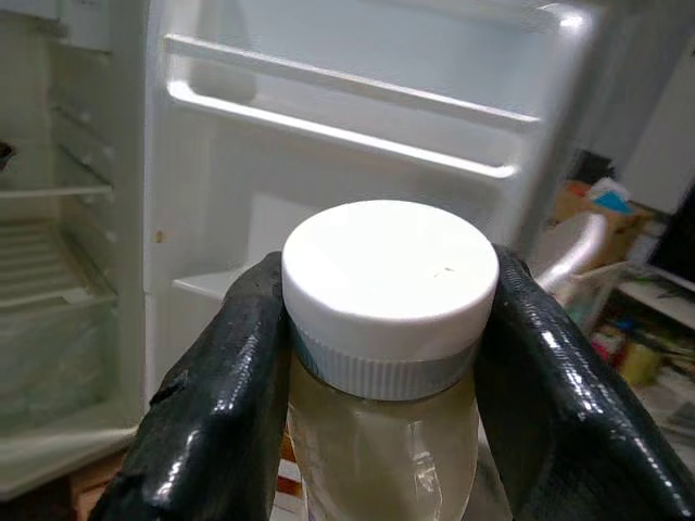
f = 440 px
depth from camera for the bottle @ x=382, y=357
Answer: 6 centimetres
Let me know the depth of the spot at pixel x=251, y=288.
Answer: 8 centimetres
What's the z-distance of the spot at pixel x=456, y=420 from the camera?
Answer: 8 centimetres
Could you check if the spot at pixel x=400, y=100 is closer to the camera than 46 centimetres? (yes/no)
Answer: yes
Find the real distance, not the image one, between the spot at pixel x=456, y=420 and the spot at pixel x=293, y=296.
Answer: 4 centimetres
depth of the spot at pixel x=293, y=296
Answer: 7 centimetres
